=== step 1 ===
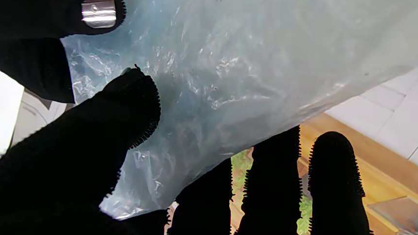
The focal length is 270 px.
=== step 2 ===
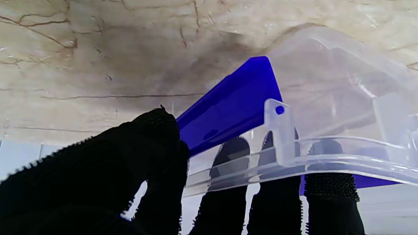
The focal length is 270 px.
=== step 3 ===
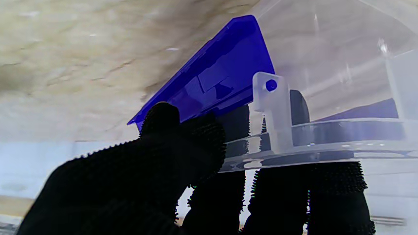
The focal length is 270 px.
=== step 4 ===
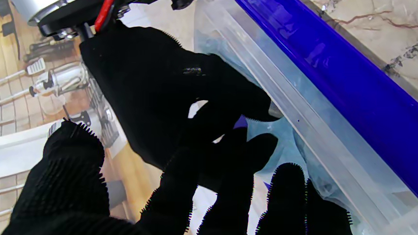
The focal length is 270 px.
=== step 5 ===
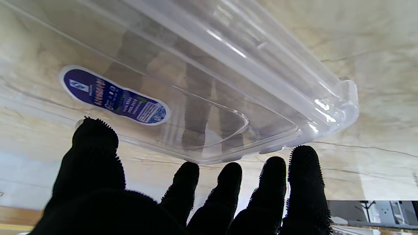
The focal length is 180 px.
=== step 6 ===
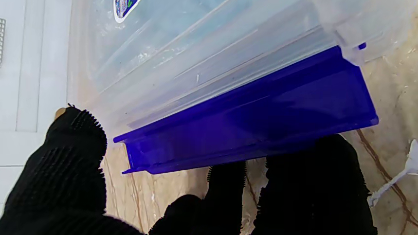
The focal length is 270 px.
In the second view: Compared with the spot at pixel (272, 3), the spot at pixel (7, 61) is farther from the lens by 1.8 in.
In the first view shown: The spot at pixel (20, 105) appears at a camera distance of 43.3 in.
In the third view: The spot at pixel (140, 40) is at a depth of 7.2 in.
